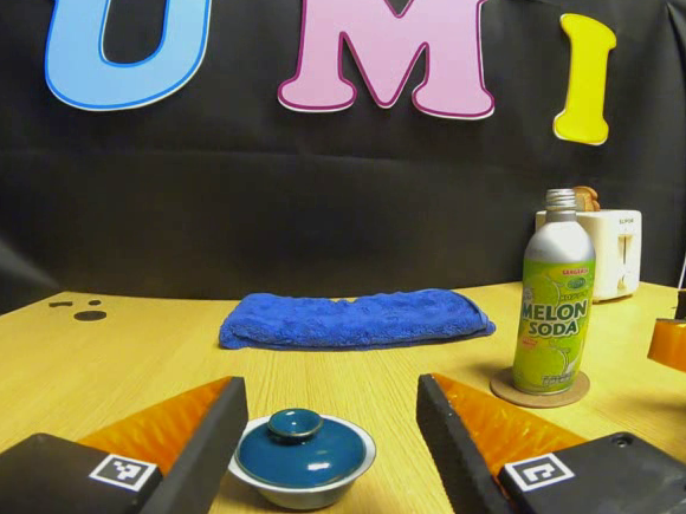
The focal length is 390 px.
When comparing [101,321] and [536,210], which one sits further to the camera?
[536,210]

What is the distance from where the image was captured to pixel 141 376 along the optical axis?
1.028 feet

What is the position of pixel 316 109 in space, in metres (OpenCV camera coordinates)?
(-0.037, -0.238, 0.500)

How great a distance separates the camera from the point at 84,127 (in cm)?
45.5

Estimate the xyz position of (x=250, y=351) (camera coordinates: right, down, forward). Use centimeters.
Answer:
(-10.1, 12.1, 39.8)

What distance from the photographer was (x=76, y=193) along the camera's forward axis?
1.613ft

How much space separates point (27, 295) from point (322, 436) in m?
0.691

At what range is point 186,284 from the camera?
0.576 m

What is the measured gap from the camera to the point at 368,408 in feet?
0.904

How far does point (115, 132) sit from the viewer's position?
0.469 meters

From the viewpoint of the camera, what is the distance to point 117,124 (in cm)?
46.5

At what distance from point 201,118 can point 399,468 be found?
0.529 m

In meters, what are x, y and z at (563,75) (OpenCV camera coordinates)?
(0.404, -0.356, 0.521)

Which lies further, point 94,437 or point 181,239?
point 181,239

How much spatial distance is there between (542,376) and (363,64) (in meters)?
0.500

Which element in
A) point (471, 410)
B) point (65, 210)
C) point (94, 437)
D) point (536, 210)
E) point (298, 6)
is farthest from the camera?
point (536, 210)

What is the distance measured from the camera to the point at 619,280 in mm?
477

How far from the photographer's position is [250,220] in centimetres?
54.8

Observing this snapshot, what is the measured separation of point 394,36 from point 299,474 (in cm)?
59.6

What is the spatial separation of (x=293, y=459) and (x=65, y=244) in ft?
1.976

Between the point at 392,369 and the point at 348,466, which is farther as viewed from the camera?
the point at 392,369

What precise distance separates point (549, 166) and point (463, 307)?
13.53 inches

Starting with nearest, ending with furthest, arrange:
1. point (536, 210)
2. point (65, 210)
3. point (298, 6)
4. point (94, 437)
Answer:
point (94, 437), point (298, 6), point (65, 210), point (536, 210)
